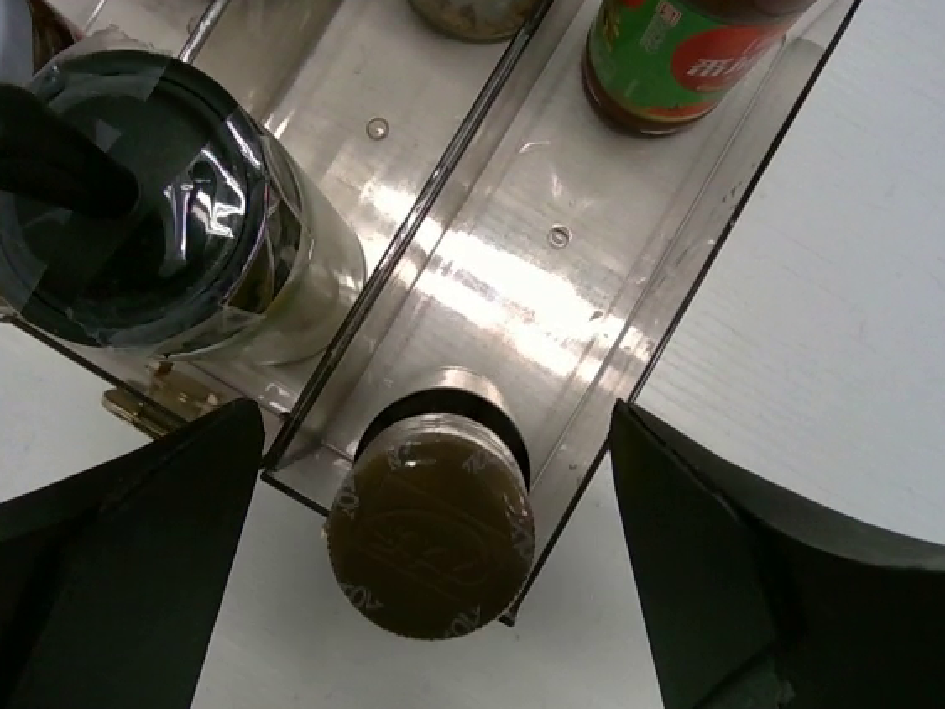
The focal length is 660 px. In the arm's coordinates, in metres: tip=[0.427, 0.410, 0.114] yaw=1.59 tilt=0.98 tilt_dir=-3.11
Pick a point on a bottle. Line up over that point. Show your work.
Bottle: at (699, 2)
Spot straight below the gripper: (434, 417)
Gap right in the image ≈ 0.063 m
Gap up in the image ≈ 0.100 m
Image right, in the arm's axes = (cos(yaw), sin(yaw)) = (cos(1.59), sin(1.59)) = (-0.019, 1.000)
Image up, in the arm's axes = (-sin(yaw), cos(yaw)) = (-1.000, -0.019)
Move = gap right × image right + gap up × image up = 0.063 × (-0.019, 1.000) + 0.100 × (-1.000, -0.019) = (-0.101, 0.061) m
New position = tip + move = (0.427, 0.410) + (-0.101, 0.061) = (0.326, 0.471) m
Distance to move = √((-0.101)² + 0.061²) = 0.118 m
Lined up before the move (within 0.02 m)? 0.118 ≥ 0.02, so no
